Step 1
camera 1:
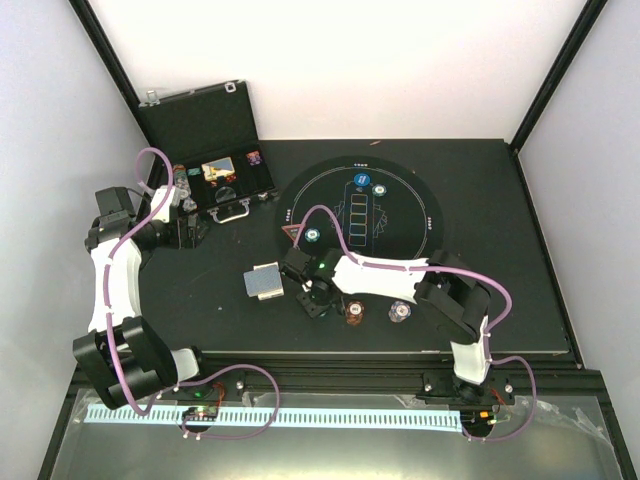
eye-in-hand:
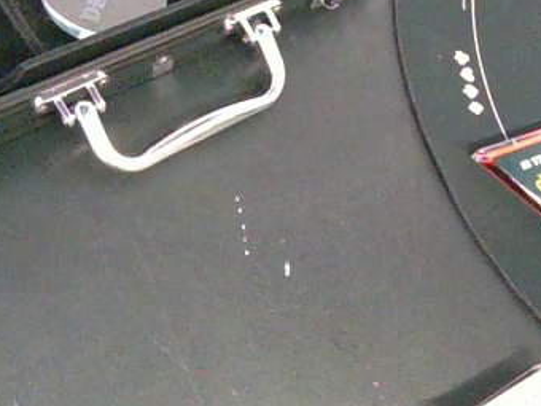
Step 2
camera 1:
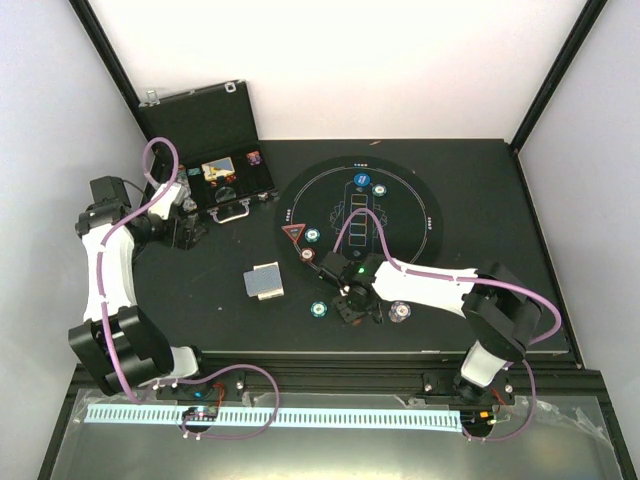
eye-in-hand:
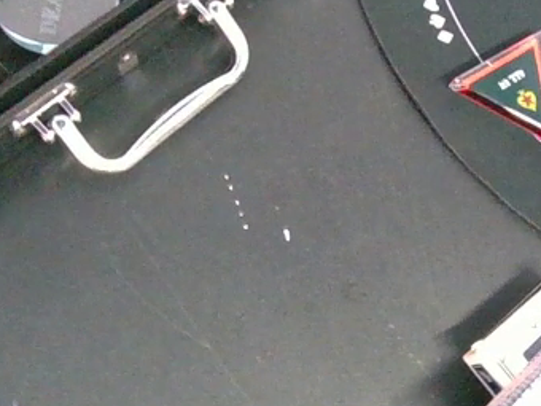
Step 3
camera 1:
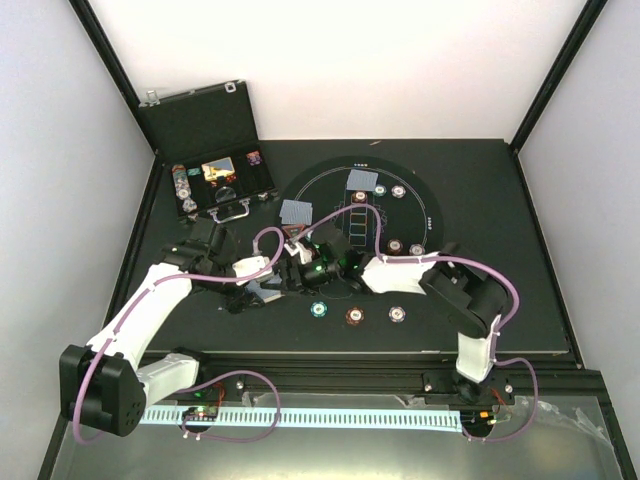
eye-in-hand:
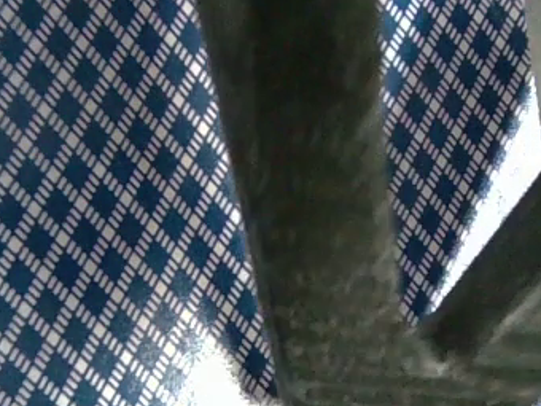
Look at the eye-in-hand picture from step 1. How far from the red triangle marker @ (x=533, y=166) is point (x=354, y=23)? Around 0.130 meters.
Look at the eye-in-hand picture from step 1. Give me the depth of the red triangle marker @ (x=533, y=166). Around 0.342 meters.
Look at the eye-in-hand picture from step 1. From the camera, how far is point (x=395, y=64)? Around 0.353 meters.
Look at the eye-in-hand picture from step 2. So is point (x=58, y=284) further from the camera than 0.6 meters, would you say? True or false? False.
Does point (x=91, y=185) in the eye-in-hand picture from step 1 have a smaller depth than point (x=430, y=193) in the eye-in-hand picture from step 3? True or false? False.
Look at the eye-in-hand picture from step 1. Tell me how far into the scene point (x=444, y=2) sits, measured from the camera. Around 0.376 meters.
